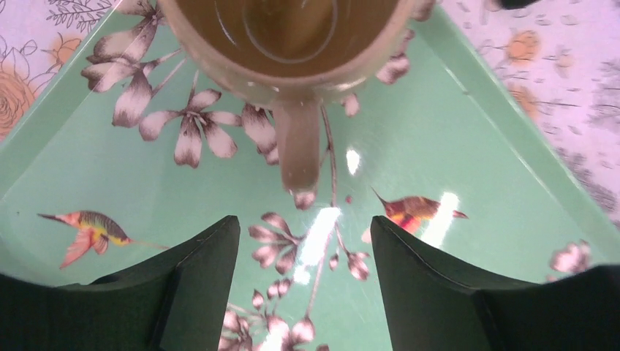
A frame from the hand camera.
Report the distance the green tray near [475, 169] lies ahead of the fingertips along the gripper's heading.

5.7cm

fingers to the mug near [293, 29] how far

9.9cm

